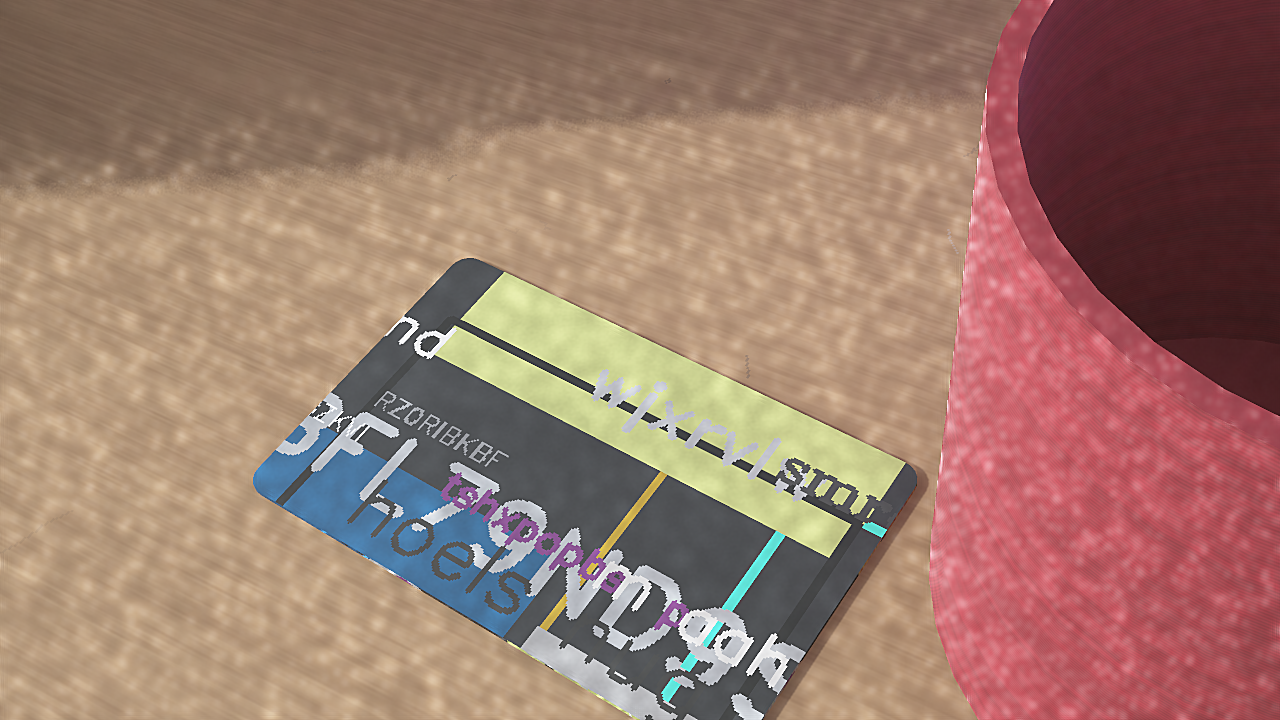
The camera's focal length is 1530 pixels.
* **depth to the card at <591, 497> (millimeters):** 225
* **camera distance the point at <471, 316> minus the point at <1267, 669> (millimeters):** 104
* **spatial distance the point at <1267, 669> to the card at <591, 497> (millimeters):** 104
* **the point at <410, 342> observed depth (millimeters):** 246
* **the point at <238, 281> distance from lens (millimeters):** 258
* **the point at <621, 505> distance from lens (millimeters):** 223
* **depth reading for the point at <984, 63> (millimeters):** 277
